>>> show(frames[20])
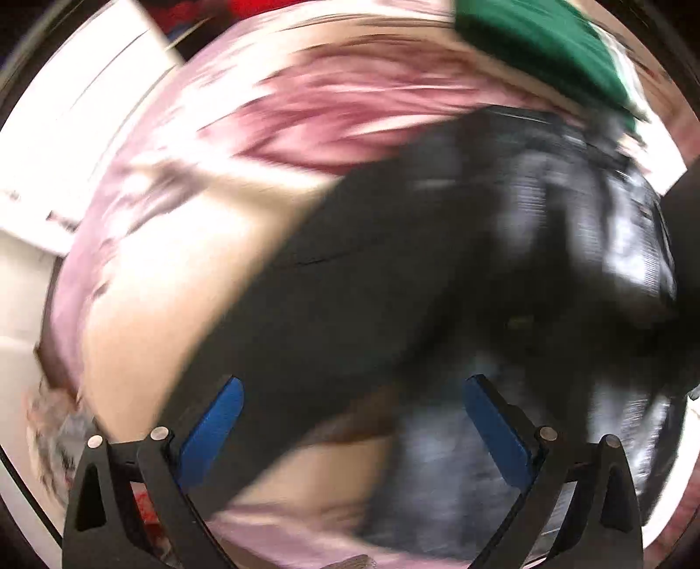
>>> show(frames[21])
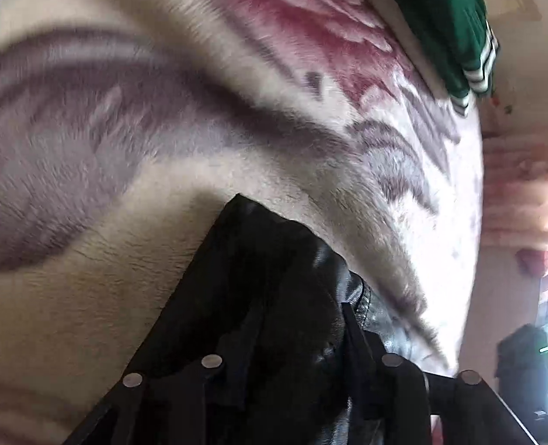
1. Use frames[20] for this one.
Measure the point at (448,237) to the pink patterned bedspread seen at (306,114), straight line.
0.205 m.
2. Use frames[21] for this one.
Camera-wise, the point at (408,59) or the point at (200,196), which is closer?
The point at (200,196).
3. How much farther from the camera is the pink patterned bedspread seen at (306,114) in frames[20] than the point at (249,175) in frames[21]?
0.094 m.
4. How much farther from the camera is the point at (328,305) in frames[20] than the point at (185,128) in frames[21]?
0.044 m.
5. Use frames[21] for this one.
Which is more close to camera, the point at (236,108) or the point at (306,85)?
The point at (236,108).
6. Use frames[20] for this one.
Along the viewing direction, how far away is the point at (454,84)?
0.235 m.
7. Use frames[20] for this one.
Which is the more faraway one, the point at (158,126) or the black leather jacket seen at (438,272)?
The point at (158,126).
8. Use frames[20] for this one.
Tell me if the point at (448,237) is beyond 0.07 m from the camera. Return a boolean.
True
